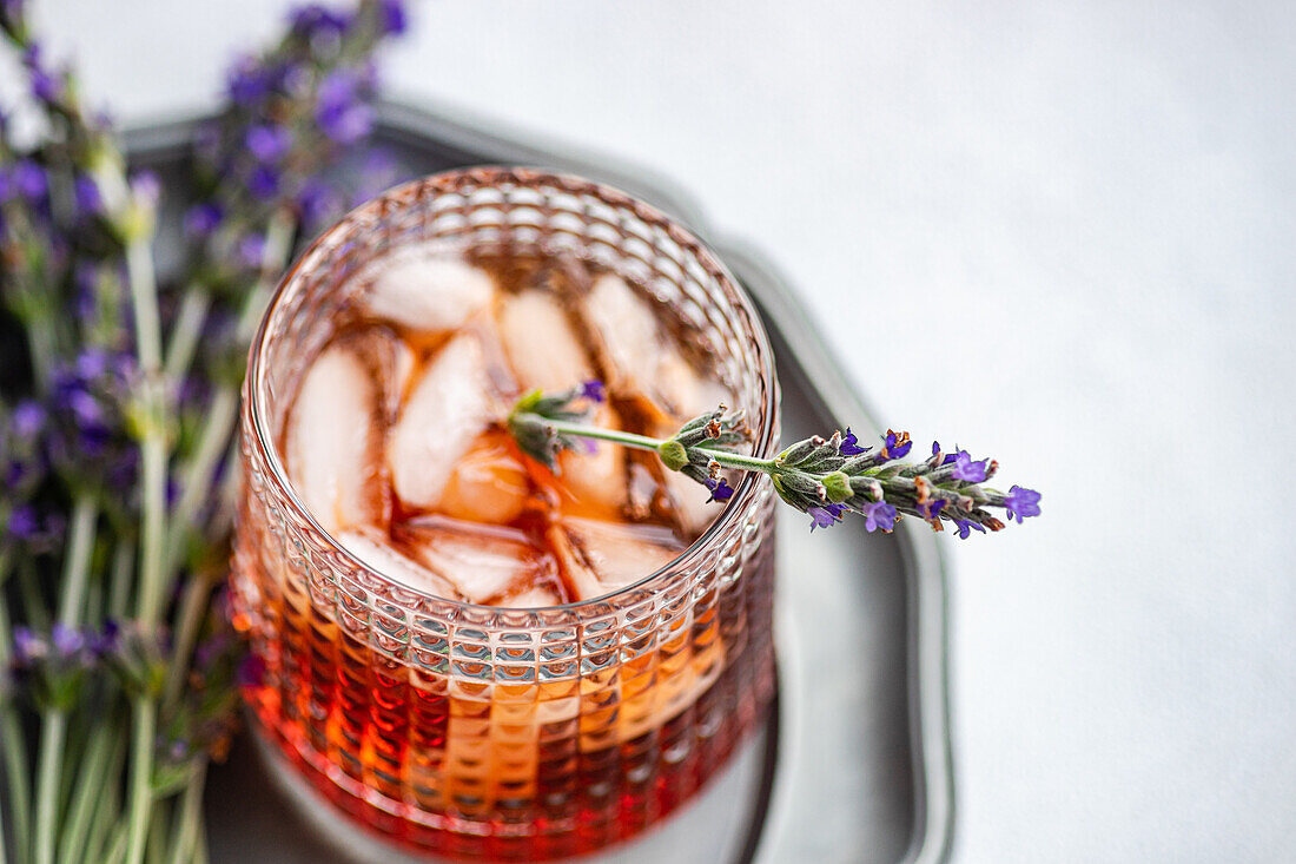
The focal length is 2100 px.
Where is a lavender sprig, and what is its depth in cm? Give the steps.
Pixel: (795, 467)
Endpoints: (508, 416), (1037, 510)
Size in the image = √((1037 - 508)² + (510 - 416)²) = 537 px
True size ≈ 7.7 cm
Depth = focal length · true size / size in the image = 2100 · 7.7 / 537 = 30.1 cm
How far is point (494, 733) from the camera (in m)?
0.34
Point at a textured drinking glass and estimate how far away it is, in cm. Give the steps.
Pixel: (507, 672)
Endpoints: (502, 853), (507, 169)
Size in the image = √((507 - 502)² + (853 - 169)²) = 684 px
True size ≈ 11.4 cm
Depth = focal length · true size / size in the image = 2100 · 11.4 / 684 = 35.0 cm
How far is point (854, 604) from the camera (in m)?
0.41
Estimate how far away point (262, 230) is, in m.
0.43
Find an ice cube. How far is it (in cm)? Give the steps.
Pixel: (337, 442)
Endpoints: (332, 347), (344, 527)
Size in the image = √((344 - 332)² + (527 - 347)²) = 180 px
True size ≈ 3.0 cm
Depth = focal length · true size / size in the image = 2100 · 3.0 / 180 = 35.0 cm
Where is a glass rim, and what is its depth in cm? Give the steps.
Pixel: (493, 180)
Endpoints: (248, 356), (773, 363)
Size in the image = √((773 - 248)² + (363 - 356)²) = 525 px
True size ≈ 8.7 cm
Depth = focal length · true size / size in the image = 2100 · 8.7 / 525 = 34.8 cm
